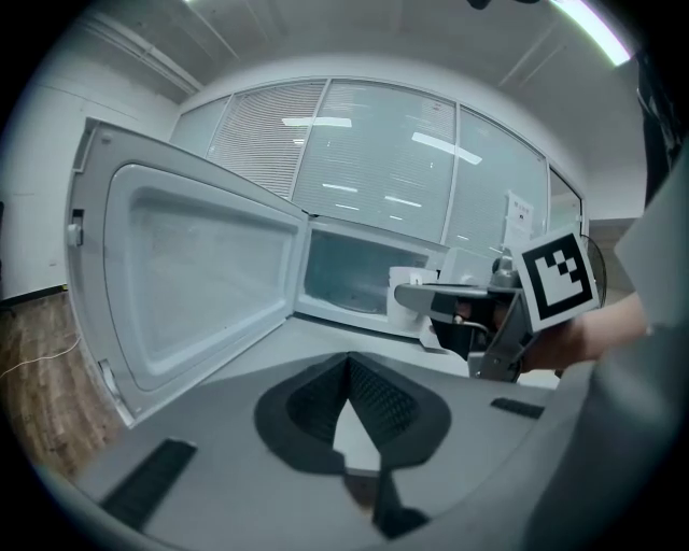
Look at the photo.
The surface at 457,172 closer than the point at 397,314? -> No.
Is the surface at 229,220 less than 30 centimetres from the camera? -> Yes.
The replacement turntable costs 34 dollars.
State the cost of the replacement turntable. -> The replacement turntable costs 34 dollars.
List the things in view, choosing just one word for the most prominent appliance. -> Microwave
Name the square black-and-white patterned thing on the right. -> A fiducial marker tag
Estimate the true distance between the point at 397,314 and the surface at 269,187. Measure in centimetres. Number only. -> 126.7
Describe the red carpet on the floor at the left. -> It's brown wood-look flooring, not red carpet.
